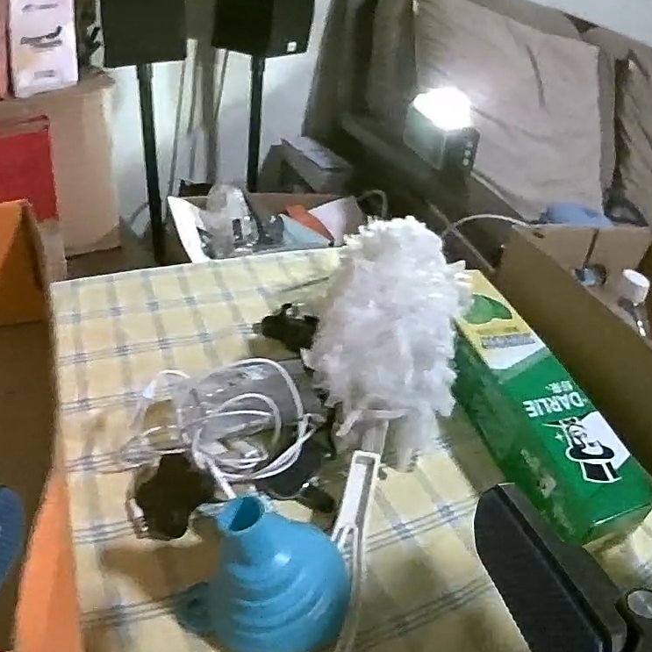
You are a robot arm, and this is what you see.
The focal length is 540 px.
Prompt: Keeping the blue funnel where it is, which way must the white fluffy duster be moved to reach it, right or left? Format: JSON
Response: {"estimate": "left"}

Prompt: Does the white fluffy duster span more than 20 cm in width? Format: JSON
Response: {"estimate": false}

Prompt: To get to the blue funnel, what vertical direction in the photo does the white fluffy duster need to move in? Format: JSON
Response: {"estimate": "down"}

